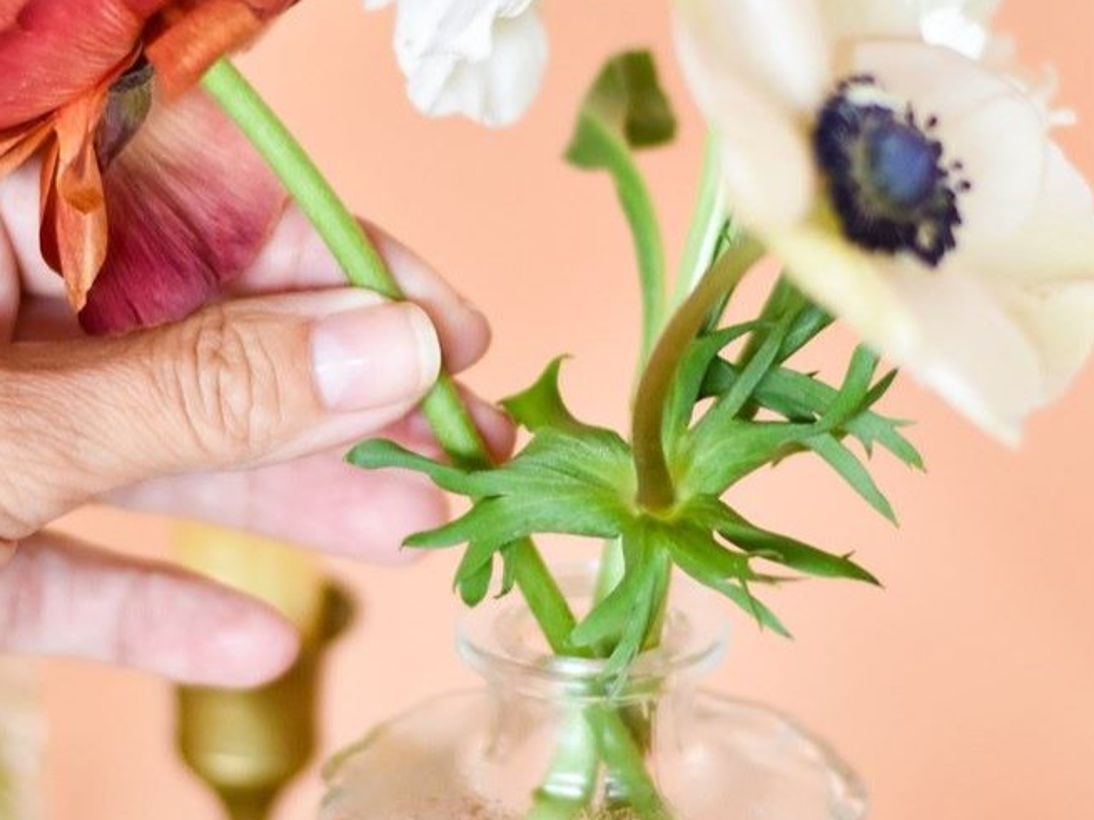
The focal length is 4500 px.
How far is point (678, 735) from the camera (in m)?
0.655
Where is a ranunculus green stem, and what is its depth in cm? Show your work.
Location: (378, 279)
Endpoints: (227, 59), (570, 650)
Size in pixels = sqrt((570 - 227)**2 + (650 - 59)**2) = 683 px
True size ~ 9.3 cm
Distance = focal length * true size / size in pixels = 4500 * 9.3 / 683 = 61.3 cm
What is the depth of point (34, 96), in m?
0.581
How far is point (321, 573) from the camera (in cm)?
80.4
